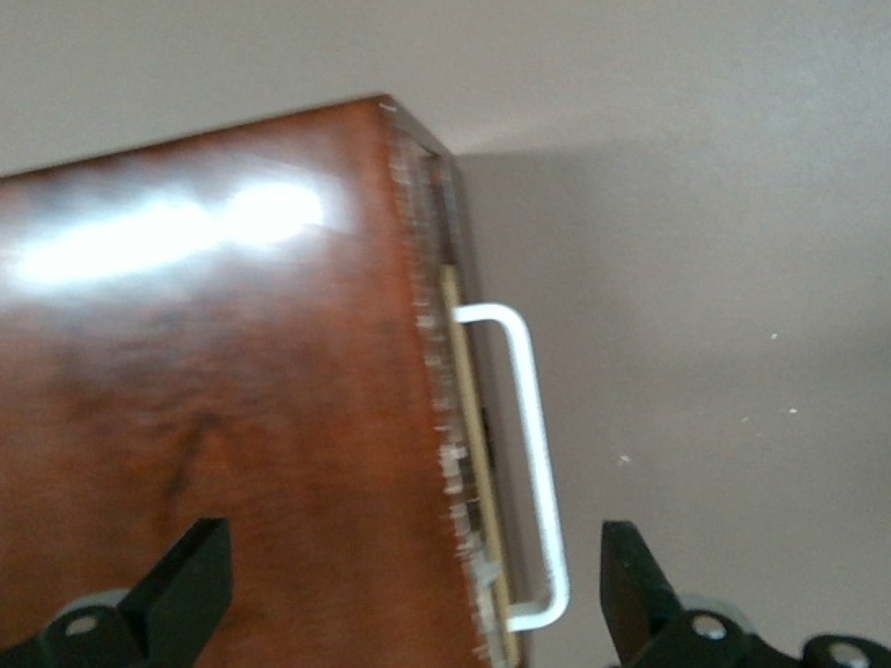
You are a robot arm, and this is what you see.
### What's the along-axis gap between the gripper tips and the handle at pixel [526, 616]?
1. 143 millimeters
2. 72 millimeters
1

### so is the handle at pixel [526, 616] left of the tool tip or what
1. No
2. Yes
1

